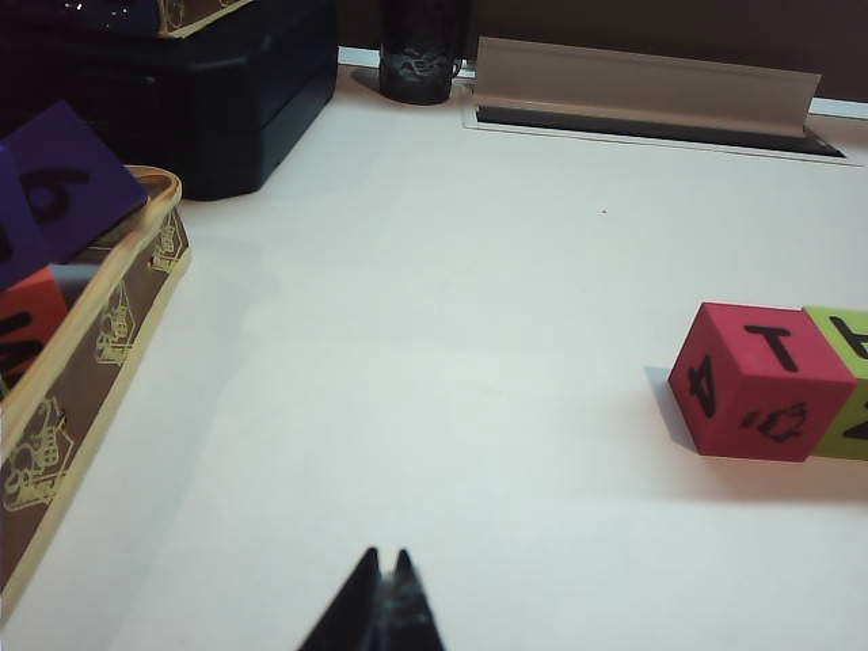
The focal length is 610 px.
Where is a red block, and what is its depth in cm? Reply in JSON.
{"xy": [761, 383], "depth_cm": 25.5}
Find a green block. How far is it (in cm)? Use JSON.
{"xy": [842, 326], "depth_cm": 28.8}
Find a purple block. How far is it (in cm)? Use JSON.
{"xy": [79, 190], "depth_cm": 27.2}
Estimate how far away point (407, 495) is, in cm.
24.8
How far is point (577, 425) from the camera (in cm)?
28.9
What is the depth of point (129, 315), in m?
0.29
